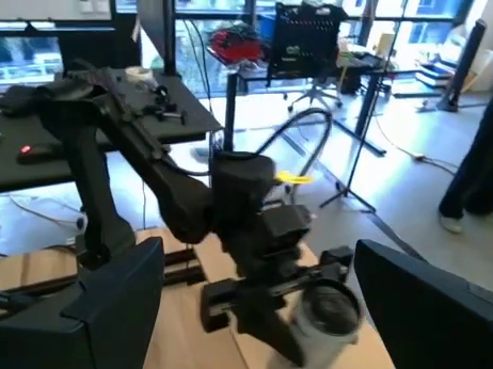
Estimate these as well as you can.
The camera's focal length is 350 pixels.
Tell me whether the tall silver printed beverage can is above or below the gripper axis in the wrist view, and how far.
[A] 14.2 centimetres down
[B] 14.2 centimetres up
[A] 14.2 centimetres down

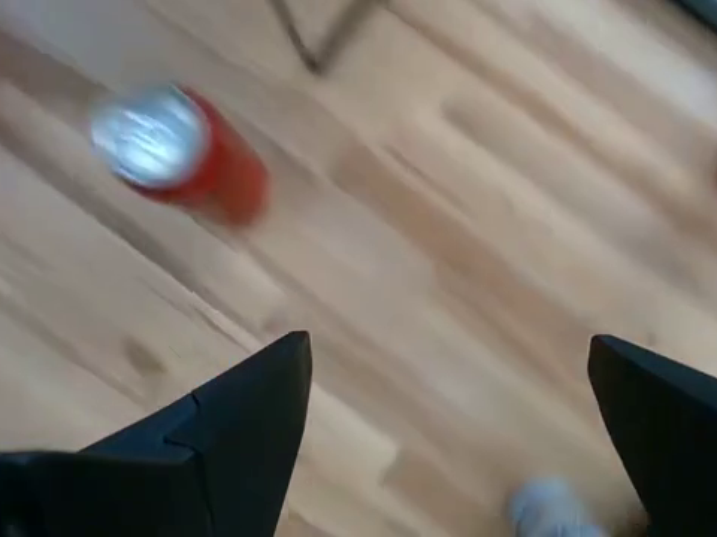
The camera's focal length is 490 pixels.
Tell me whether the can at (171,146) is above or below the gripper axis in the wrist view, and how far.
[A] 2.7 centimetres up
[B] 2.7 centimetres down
[A] 2.7 centimetres up

